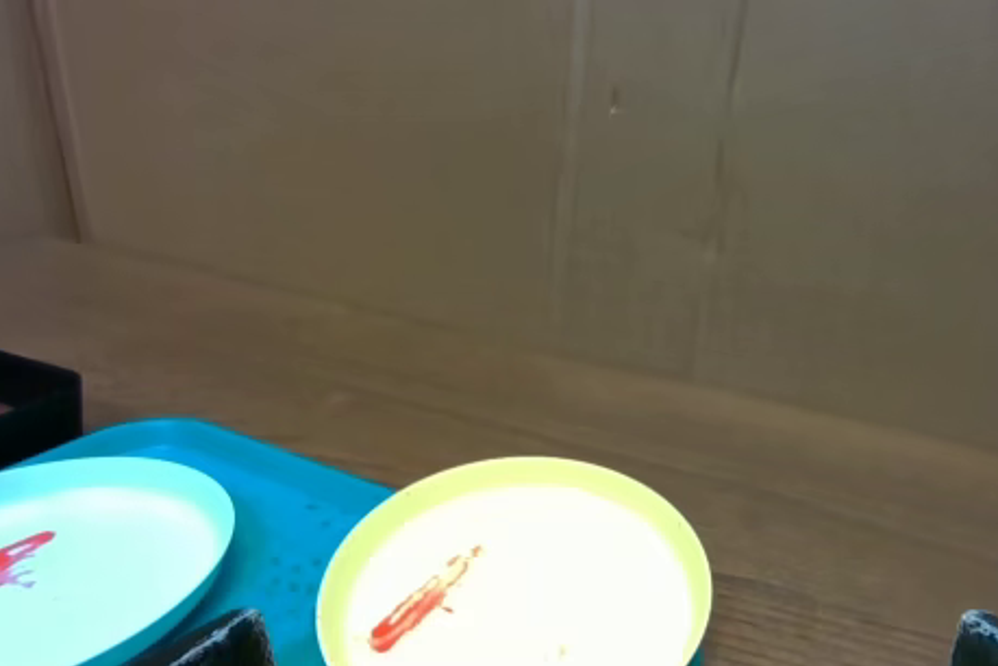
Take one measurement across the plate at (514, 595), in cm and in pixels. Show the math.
Physical size ≈ 18.0 cm
Edge pixels: (318, 608), (709, 608)
Size in the image = 709 - 318 = 391 px
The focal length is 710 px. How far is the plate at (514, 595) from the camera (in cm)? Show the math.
Distance = focal length · physical size / size in the image = 710 · 18.0 / 391 = 32.7 cm
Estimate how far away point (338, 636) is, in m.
0.318
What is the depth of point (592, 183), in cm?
62.5
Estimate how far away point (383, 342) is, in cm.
68.2
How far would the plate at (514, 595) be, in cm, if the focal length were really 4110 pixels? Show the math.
Distance = focal length · physical size / size in the image = 4110 · 18.0 / 391 = 189.2 cm
